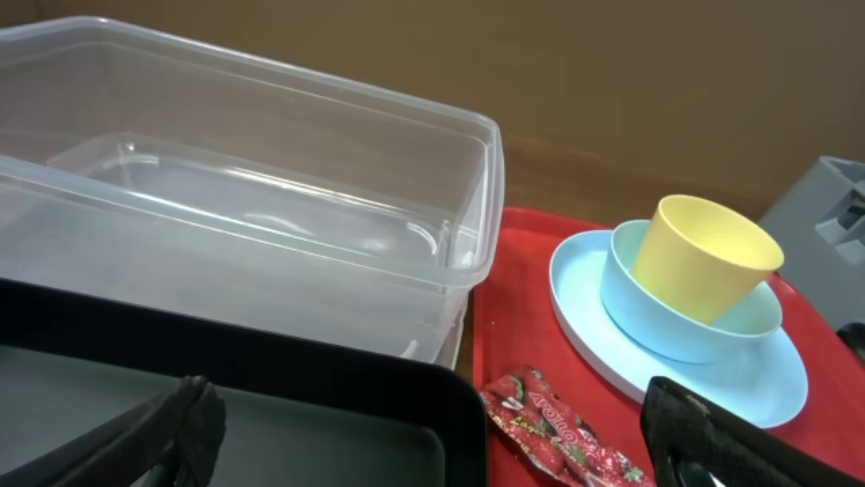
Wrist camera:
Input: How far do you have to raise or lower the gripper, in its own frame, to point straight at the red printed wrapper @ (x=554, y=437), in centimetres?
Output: 12.7 centimetres down
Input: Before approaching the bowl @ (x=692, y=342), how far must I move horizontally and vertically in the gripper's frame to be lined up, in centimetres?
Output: 16.9 centimetres right, 11.0 centimetres down
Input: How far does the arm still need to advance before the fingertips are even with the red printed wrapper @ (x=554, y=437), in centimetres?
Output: 9.7 centimetres
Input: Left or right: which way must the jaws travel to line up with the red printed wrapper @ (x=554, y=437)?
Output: Right
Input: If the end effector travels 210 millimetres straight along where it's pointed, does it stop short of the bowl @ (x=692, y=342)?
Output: No
